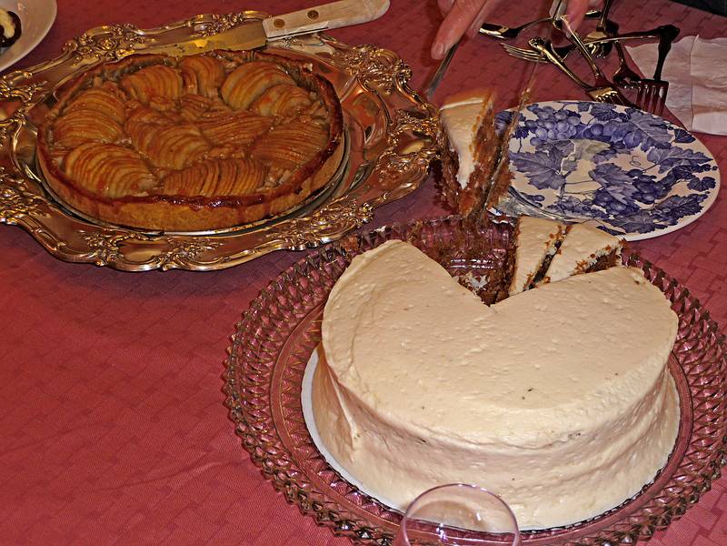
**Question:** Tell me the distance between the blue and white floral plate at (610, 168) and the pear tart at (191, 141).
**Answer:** About 0.346 meters.

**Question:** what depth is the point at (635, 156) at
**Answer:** About 1.101 meters.

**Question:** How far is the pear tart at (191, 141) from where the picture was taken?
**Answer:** About 1.077 meters.

